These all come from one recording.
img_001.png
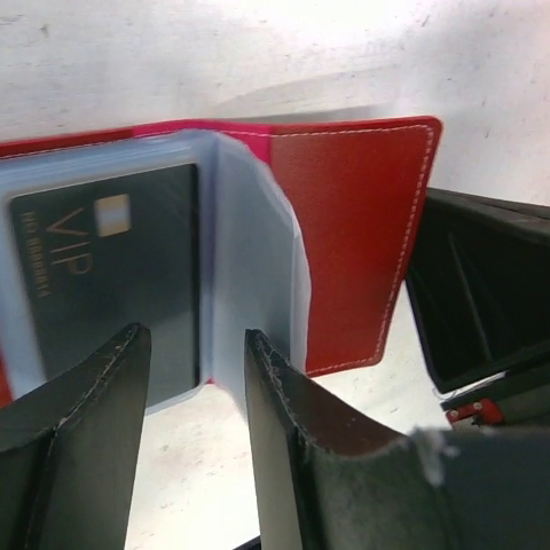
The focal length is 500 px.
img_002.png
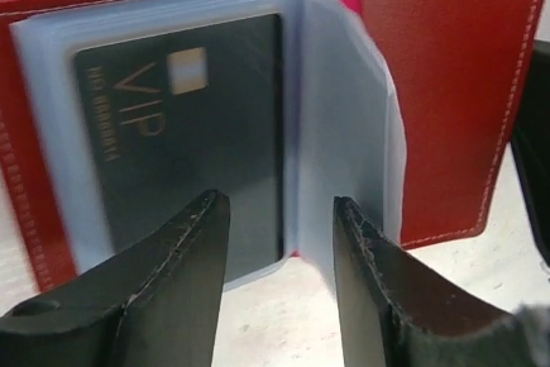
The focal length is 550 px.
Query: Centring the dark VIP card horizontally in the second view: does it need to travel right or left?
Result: right
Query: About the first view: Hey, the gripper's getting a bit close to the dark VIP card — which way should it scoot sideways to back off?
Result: right
